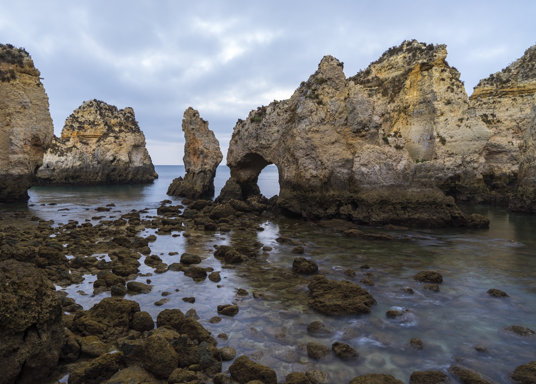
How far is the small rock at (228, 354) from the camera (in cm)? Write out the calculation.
Endpoints: (219, 352), (236, 352)
Real size ≈ 29.8 cm
Size in the image = 236 - 219 = 17 px
Focal length ≈ 330 px
Depth = focal length × real size / size in the image = 330 × 29.8 / 17 = 578.5 cm
